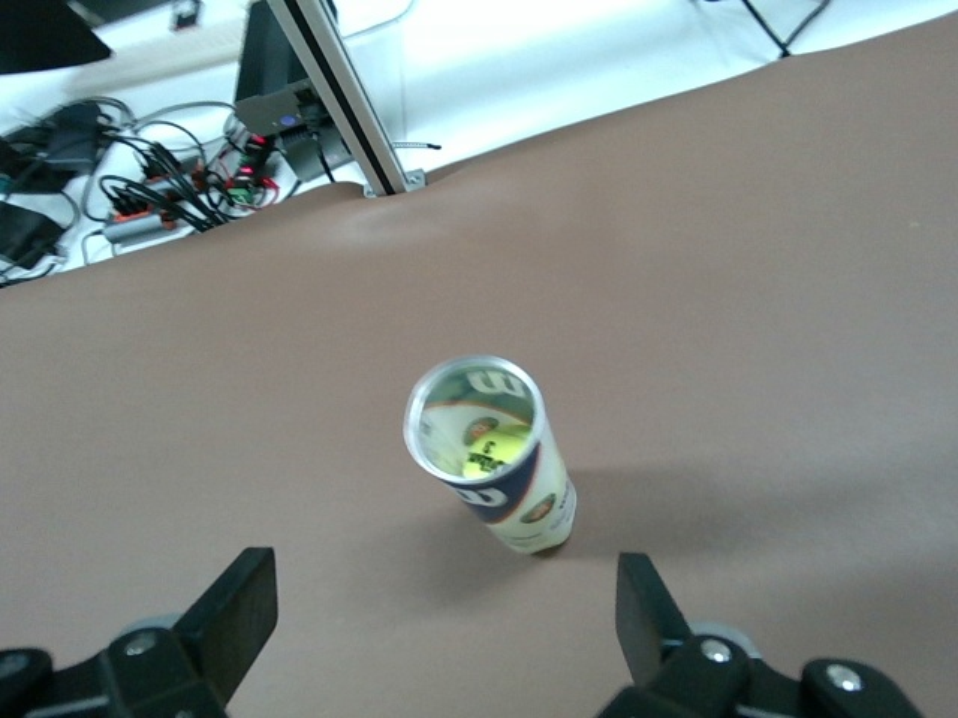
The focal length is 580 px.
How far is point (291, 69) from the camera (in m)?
0.714
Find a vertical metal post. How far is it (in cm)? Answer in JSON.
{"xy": [307, 23], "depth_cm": 52.4}
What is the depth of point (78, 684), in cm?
10.0
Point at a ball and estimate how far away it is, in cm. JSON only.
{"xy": [500, 445], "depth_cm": 36.5}
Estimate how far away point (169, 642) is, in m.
0.104
